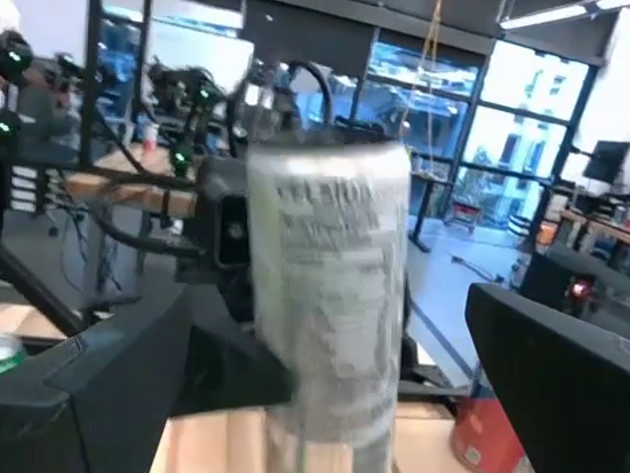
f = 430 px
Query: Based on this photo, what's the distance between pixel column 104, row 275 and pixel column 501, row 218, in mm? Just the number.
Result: 4463
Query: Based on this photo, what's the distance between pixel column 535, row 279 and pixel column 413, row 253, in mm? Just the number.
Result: 1209
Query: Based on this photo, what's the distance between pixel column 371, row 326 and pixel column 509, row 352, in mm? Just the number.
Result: 58
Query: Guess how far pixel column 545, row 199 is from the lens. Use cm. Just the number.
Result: 474.0
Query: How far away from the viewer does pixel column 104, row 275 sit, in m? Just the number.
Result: 1.626
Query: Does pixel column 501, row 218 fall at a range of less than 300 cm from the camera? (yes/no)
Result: No
